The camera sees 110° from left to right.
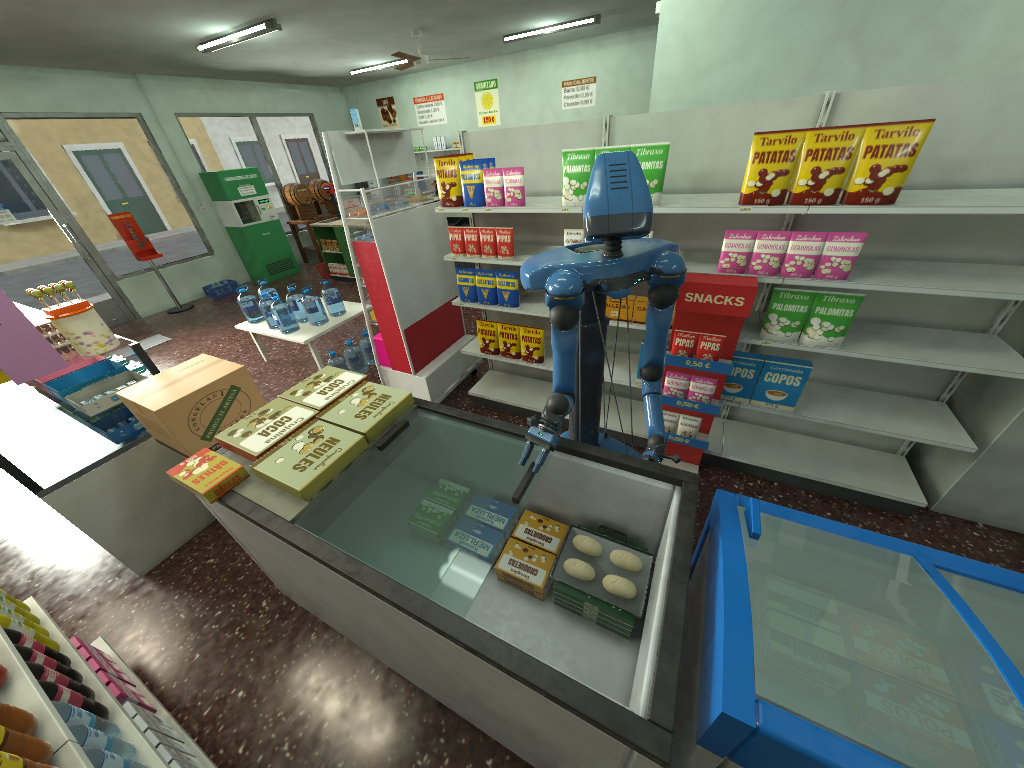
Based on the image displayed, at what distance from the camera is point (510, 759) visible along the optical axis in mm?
1263

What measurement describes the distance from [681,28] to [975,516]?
3656 mm

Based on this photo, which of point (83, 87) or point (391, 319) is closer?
point (391, 319)

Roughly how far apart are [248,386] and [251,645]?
1175 millimetres

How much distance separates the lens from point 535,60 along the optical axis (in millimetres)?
5673

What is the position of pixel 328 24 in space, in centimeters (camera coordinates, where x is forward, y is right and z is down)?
(367.9, -187.1, -366.6)

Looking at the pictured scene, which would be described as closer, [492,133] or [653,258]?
[653,258]

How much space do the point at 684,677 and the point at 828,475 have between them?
155.3 centimetres

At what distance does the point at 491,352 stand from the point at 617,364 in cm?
86.3

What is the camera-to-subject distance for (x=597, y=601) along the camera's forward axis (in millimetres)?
1154

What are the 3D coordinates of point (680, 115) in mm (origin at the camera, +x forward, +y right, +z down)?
(1693, 791, -1260)

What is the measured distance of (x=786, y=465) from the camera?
6.689 feet

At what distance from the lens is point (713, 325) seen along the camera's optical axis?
69.29 inches

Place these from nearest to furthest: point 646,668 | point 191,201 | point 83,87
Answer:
point 646,668, point 83,87, point 191,201

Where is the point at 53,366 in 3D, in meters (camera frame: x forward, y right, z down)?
(1.528, -1.942, -0.074)

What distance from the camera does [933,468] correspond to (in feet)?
6.335

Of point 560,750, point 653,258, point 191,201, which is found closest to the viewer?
point 560,750

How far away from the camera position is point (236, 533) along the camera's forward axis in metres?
1.400

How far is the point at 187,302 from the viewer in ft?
19.022

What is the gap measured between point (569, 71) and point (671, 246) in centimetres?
597.3

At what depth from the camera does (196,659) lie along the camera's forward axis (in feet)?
5.235

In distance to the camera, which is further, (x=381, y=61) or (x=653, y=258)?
(x=381, y=61)

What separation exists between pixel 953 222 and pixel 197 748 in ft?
11.478
